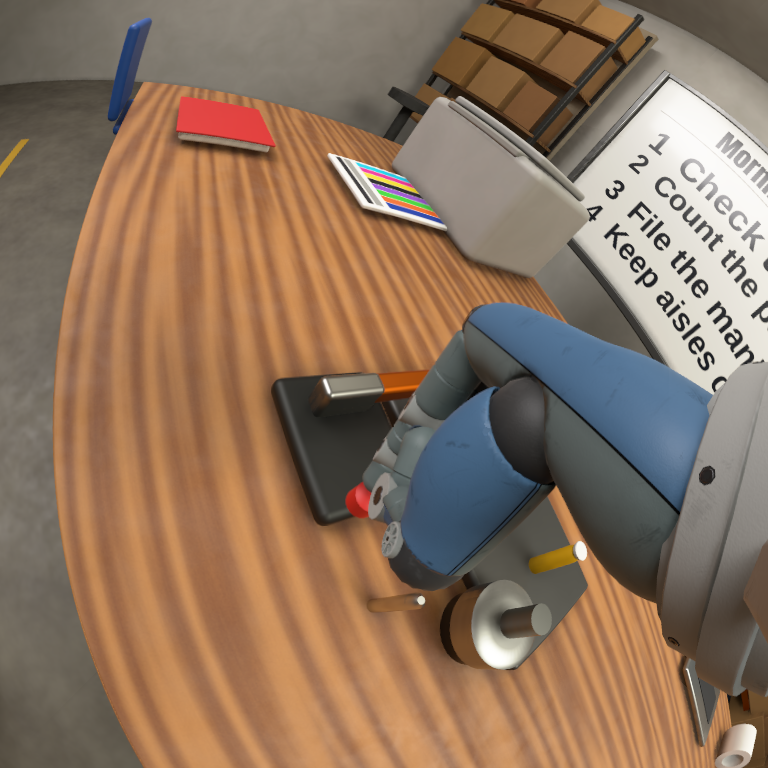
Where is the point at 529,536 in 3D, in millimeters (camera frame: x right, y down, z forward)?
(219, 229, 484)

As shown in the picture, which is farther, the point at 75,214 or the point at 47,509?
the point at 75,214

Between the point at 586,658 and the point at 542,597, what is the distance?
18.7cm

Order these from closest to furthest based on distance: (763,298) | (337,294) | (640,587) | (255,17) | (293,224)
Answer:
1. (640,587)
2. (337,294)
3. (293,224)
4. (763,298)
5. (255,17)

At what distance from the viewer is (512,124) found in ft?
9.42

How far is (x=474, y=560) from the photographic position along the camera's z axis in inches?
5.04

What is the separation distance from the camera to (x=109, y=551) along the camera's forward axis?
0.781 feet

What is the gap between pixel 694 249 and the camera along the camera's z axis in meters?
1.37

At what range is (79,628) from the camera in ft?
1.80

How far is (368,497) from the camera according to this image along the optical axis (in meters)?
0.27

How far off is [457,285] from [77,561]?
88.0 centimetres

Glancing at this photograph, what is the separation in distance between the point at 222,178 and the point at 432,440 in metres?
0.77

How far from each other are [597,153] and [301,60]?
3.44m

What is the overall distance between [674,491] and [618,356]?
4.5 centimetres

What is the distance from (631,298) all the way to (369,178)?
1681 mm

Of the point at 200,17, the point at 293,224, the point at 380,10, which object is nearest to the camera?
the point at 293,224

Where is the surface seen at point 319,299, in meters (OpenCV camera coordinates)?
(-0.104, -0.136, 0.568)

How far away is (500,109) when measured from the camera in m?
2.69

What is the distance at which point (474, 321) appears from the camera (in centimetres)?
17.6

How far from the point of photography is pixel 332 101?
140.54 inches

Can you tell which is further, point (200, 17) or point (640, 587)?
point (200, 17)

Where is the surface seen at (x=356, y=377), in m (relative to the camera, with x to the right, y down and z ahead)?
(-0.031, -0.007, 0.403)

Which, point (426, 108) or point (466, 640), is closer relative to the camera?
point (466, 640)
